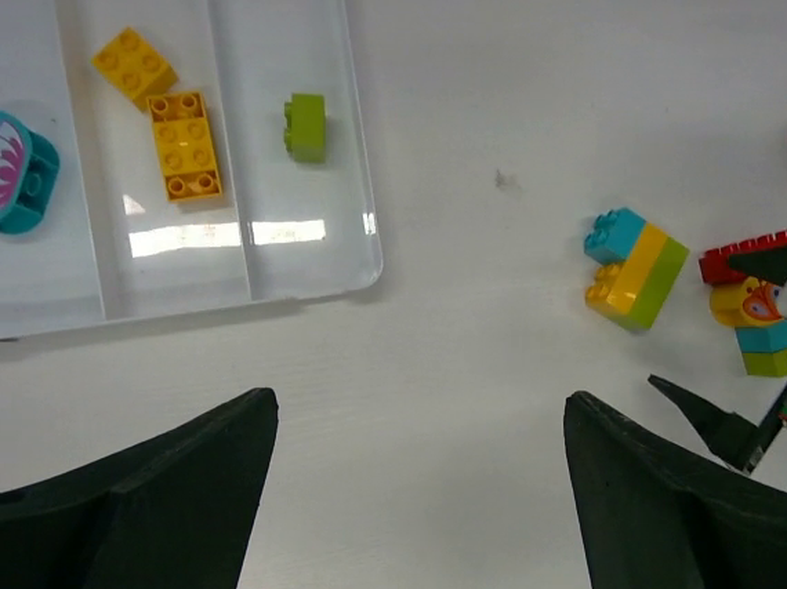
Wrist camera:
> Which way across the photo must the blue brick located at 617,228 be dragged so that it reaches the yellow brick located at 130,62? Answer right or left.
left
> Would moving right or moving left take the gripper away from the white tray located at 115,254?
right
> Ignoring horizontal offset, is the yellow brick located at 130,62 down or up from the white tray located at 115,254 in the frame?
up
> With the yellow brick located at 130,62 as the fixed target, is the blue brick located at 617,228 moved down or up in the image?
up
